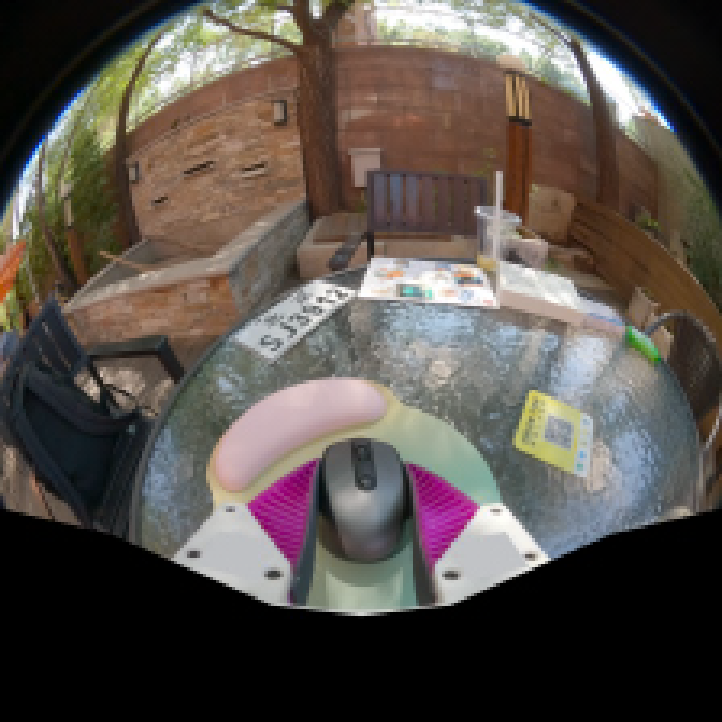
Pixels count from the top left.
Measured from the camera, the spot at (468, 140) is 2.2 metres away.
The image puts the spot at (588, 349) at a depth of 0.3 metres.
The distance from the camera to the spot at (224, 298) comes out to 1.4 metres.
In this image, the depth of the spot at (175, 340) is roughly 1.7 metres.
